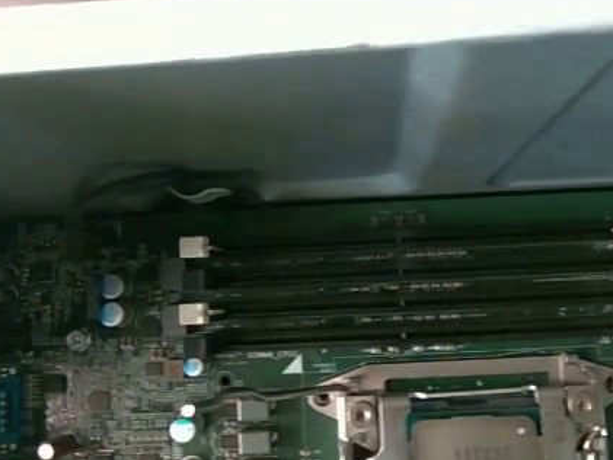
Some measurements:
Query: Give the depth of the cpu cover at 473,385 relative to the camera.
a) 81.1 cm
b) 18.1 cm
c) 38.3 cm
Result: b) 18.1 cm
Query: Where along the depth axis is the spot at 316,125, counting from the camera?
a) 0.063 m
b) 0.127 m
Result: b) 0.127 m
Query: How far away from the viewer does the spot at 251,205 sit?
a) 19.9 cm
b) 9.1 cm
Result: a) 19.9 cm
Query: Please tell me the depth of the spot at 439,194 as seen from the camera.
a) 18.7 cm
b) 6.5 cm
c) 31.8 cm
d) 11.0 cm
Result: a) 18.7 cm
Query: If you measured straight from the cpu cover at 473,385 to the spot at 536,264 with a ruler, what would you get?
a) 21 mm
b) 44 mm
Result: b) 44 mm
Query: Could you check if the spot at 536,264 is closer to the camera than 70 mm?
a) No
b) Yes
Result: a) No
